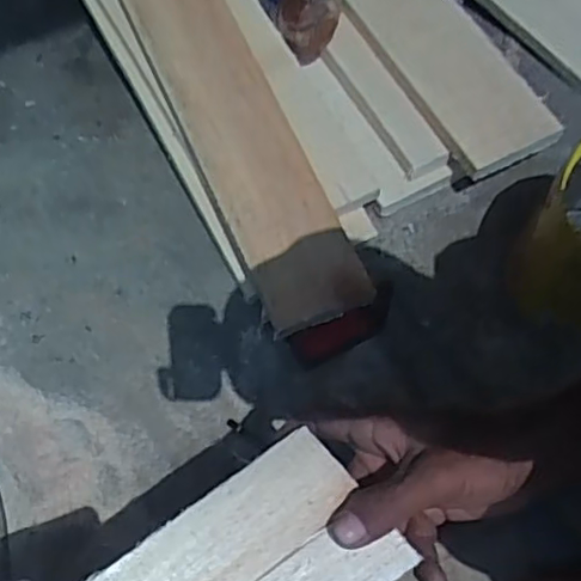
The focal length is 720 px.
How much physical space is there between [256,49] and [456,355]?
37.3 cm

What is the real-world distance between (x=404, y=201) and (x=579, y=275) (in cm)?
17.8

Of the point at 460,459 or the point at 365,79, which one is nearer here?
the point at 460,459

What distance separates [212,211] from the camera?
0.735 metres

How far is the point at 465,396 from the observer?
67.2 centimetres

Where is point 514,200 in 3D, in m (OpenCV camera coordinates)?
(0.215, -0.084, 0.754)

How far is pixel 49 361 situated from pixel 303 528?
0.413 metres

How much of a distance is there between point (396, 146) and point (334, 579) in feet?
1.612

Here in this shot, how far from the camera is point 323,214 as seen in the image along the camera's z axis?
700mm

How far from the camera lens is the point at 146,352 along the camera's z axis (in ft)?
2.343

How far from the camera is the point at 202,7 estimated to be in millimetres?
784

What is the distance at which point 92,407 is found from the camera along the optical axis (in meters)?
0.688

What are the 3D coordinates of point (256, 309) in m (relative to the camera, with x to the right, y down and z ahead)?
(-0.035, 0.020, 0.725)

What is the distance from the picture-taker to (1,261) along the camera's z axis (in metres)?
0.759

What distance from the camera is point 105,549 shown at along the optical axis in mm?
612

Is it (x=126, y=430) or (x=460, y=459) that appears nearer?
(x=460, y=459)

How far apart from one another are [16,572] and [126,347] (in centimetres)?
24.1

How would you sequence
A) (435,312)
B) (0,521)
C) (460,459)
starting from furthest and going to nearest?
1. (435,312)
2. (0,521)
3. (460,459)

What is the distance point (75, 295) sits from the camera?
29.25 inches

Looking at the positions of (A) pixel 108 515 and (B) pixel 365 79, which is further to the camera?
(B) pixel 365 79

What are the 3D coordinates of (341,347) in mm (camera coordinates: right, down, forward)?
(48, 57, 711)

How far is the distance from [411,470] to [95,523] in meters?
0.369

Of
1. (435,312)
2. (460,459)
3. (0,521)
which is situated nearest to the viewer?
(460,459)
